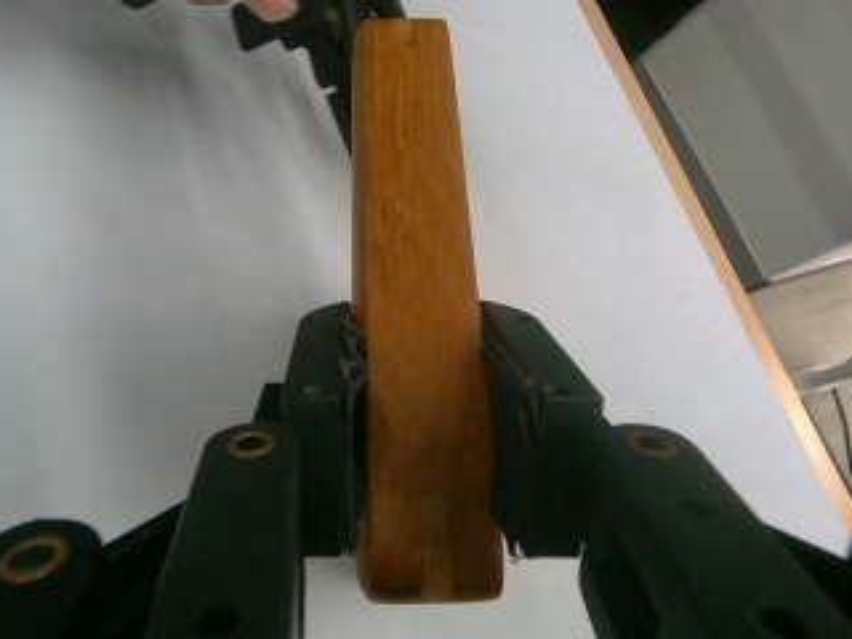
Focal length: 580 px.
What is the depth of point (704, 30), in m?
1.648
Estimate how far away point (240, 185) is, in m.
0.282
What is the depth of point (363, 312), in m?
0.101
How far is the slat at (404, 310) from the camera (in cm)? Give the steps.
Real size ≈ 2.2 cm
Opposite edges: (355, 312), (480, 309)
Apparent size = √((480 - 355)² + (312 - 309)²) = 125 px
Distance = focal length × real size / apparent size = 580 × 2.2 / 125 = 10.2 cm
